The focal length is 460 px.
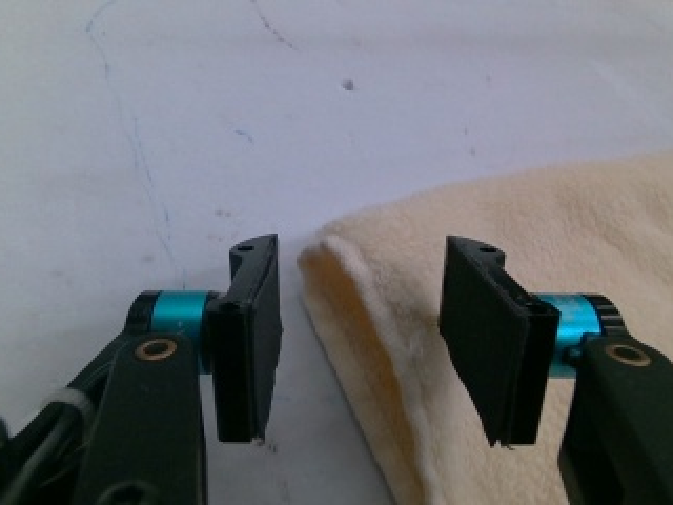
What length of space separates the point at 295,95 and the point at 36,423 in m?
0.15

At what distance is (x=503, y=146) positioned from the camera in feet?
0.67

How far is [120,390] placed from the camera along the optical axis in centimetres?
5.9

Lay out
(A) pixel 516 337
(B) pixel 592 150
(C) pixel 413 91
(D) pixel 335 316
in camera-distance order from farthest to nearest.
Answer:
1. (B) pixel 592 150
2. (C) pixel 413 91
3. (D) pixel 335 316
4. (A) pixel 516 337

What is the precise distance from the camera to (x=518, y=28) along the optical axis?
27.8 cm

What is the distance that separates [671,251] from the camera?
0.601 ft

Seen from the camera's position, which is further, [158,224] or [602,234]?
[602,234]

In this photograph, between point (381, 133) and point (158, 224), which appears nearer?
point (158, 224)

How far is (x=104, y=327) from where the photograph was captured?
0.11 meters

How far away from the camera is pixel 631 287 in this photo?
0.17 meters

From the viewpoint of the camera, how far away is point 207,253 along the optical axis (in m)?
0.13

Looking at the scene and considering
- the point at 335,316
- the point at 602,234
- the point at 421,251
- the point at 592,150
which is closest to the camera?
the point at 335,316

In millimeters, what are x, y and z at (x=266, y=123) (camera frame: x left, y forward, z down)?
(26, 164, -47)

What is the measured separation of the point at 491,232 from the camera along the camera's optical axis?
0.533 feet

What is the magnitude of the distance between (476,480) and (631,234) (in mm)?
122

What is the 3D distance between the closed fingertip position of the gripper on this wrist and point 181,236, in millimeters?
52

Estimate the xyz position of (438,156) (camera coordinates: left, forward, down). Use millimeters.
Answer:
(-41, 186, -39)

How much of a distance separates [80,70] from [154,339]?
4.83 inches

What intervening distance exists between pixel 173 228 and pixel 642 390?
113mm

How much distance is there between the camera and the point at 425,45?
23.1 centimetres

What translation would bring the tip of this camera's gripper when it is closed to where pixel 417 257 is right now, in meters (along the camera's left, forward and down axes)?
(-0.018, 0.017, -0.006)

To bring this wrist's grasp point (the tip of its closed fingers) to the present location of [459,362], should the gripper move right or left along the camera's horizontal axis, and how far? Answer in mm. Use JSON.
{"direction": "right", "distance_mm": 20}

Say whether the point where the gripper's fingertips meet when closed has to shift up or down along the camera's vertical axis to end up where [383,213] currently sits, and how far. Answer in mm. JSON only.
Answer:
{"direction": "up", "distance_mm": 20}

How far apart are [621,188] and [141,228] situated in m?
0.19

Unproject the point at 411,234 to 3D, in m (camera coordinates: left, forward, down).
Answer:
(-0.022, 0.139, -0.005)

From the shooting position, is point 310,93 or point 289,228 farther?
point 310,93

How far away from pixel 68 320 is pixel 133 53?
4.12 inches
